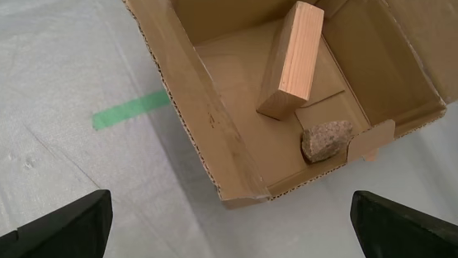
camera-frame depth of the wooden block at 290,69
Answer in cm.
approximately 35.0 centimeters
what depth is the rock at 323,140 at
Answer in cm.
approximately 38.4 centimeters
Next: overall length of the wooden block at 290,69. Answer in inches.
approximately 5.5 inches
